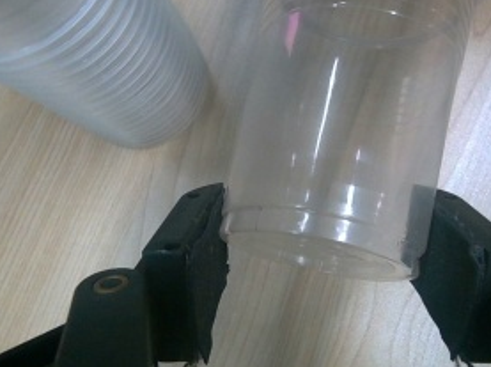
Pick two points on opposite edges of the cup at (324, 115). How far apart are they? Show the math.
Actual span ≈ 4.7 cm
Endpoints: (247, 100), (444, 140)
Span in pixels = √((444 − 247)² + (140 − 100)²) = 201 px
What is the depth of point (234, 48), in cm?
20.2
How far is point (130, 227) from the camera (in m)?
0.194
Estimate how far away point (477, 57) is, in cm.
18.7
